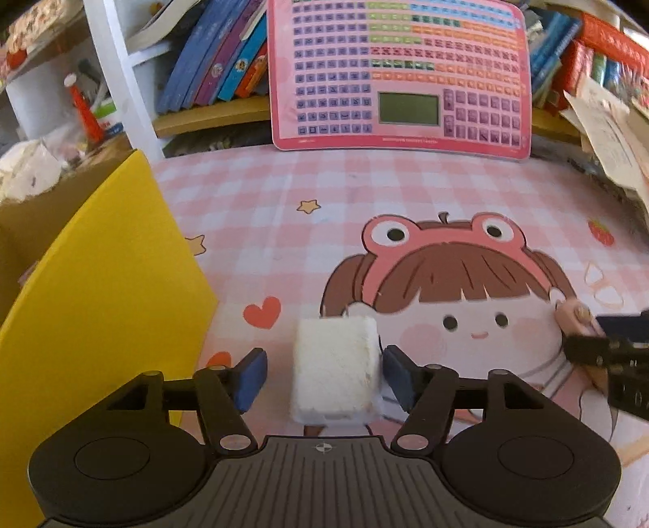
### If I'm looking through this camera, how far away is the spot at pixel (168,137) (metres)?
Approx. 0.392 m

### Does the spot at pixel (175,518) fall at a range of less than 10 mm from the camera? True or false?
False

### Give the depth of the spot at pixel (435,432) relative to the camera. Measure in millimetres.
Approx. 63 mm

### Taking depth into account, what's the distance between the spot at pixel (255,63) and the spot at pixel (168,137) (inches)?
Approx. 7.0 in

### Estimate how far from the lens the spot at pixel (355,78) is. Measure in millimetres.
Approx. 282 mm

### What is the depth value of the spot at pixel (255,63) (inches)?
Approx. 13.4 in

